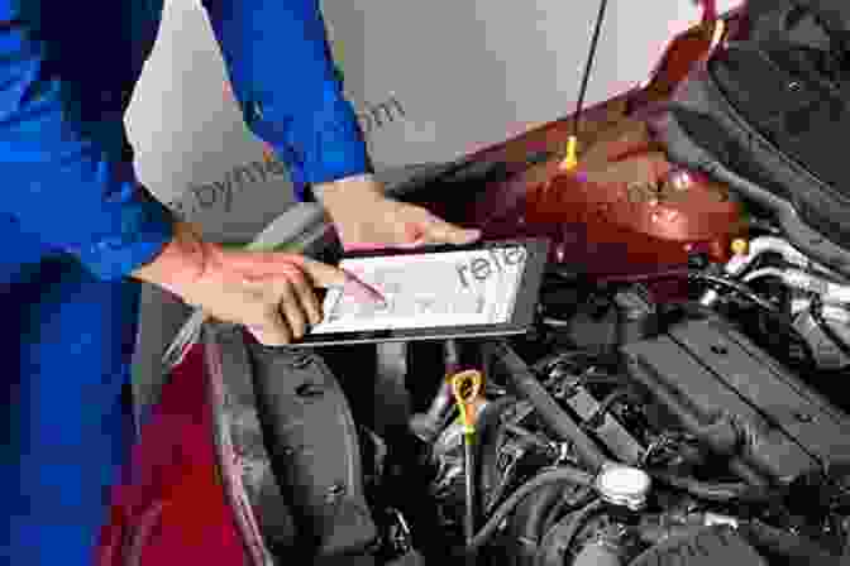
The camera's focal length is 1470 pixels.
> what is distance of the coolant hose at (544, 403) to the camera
5.0 ft
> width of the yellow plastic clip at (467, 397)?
0.1 ft
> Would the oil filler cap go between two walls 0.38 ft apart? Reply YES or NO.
YES
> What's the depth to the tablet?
5.1 ft
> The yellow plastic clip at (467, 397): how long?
0.2 ft
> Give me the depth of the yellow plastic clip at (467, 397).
5.2 ft
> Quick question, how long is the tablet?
0.9 ft
